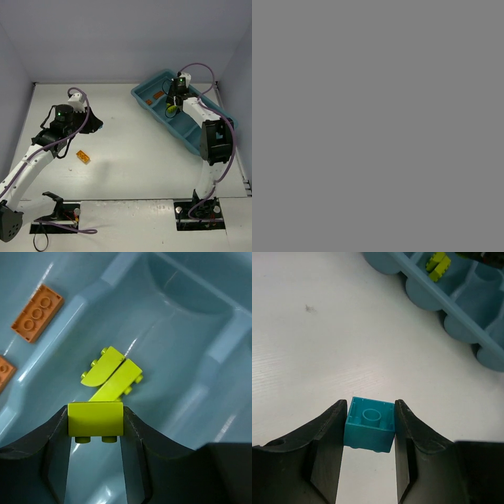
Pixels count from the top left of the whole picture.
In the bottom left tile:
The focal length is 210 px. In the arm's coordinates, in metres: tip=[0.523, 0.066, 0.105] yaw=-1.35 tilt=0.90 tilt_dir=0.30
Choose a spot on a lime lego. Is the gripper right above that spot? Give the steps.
Lime lego: at (95, 419)
Where the gripper would land: (95, 410)
Gap right in the picture: about 0.002 m
Gap up in the picture: about -0.004 m
Picture right, in the arm's axes = (cos(yaw), sin(yaw)) = (cos(-1.35), sin(-1.35)) = (0.219, -0.976)
Picture up, in the arm's axes = (-sin(yaw), cos(yaw)) = (0.976, 0.219)
Move = gap right * picture right + gap up * picture up = 0.002 * (0.219, -0.976) + (-0.004) * (0.976, 0.219) = (-0.003, -0.003) m
New position = tip + move = (0.523, 0.066) + (-0.003, -0.003) = (0.520, 0.063) m
Distance to move = sqrt((-0.003)^2 + (-0.003)^2) = 0.004 m
Lined up (within 0.02 m)? 0.004 < 0.02, so yes
